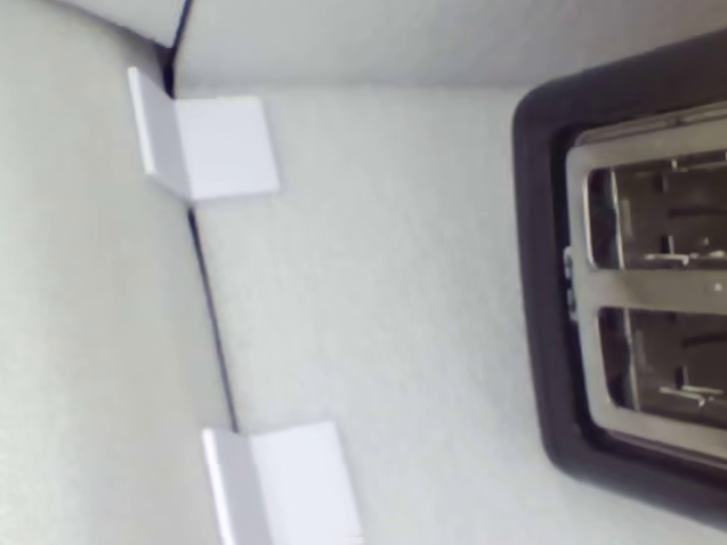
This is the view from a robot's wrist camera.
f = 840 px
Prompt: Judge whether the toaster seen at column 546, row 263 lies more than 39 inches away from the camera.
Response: No.

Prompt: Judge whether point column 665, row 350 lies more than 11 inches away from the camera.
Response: Yes.

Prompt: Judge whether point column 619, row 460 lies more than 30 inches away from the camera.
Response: No.

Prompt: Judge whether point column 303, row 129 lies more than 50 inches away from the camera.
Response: No.

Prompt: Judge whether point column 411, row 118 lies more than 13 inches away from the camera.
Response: Yes.

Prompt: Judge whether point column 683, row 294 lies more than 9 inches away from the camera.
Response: Yes.

